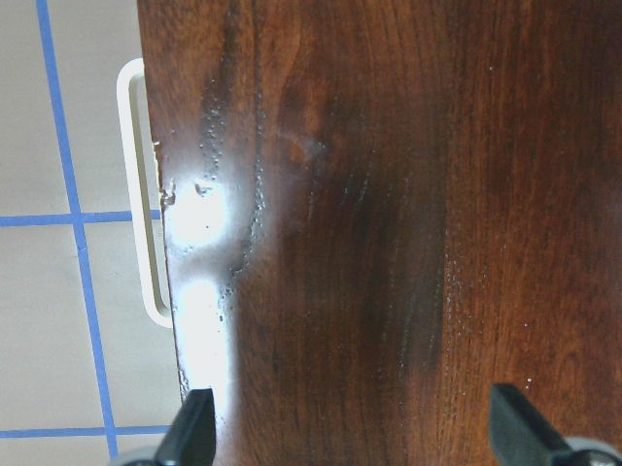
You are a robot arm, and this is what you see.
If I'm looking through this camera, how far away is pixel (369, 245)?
Around 23.5 centimeters.
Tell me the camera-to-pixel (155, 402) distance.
About 49.5 centimeters from the camera.
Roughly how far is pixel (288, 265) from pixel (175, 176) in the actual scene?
They're about 7.3 centimeters apart.
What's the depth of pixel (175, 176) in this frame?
Looks like 22.8 centimeters.
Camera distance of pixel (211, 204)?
I'd say 23.1 centimeters.
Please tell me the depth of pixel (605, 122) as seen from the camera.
About 22.0 centimeters from the camera.
